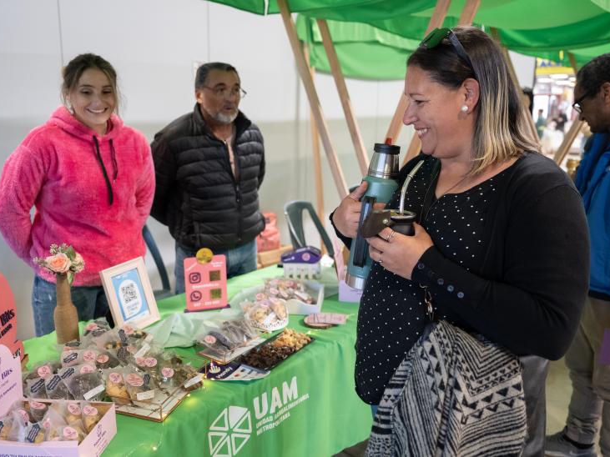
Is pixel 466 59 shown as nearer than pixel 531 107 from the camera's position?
Yes

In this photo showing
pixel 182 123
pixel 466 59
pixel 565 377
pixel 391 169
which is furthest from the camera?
pixel 565 377

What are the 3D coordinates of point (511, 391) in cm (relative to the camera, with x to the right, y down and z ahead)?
(39, 31, 94)

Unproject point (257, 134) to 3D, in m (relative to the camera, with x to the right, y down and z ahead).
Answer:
(-0.28, -0.55, 2.94)

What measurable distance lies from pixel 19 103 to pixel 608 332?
3337 mm

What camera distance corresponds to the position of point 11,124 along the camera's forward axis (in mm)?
3104

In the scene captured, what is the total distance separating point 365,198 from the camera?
118 cm

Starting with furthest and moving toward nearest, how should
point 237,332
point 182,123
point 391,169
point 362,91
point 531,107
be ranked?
point 362,91 → point 531,107 → point 182,123 → point 237,332 → point 391,169

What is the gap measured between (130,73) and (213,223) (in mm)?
1677

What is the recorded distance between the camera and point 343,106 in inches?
105

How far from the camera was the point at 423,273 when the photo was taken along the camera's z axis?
3.17 feet

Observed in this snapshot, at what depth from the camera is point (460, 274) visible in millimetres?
934

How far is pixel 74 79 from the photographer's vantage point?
81.4 inches

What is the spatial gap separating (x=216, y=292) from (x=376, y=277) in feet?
3.32

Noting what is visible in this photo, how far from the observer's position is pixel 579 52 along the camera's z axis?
5.57m

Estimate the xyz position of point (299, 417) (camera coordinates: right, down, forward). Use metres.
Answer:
(-0.02, 0.64, 1.72)

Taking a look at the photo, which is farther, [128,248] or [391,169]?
[128,248]

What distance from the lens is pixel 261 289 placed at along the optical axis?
2.12 meters

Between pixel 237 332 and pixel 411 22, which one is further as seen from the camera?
pixel 411 22

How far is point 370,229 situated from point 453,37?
0.41m

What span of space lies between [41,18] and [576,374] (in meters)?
3.60

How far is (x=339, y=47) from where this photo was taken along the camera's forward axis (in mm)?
5226

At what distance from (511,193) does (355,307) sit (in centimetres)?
125
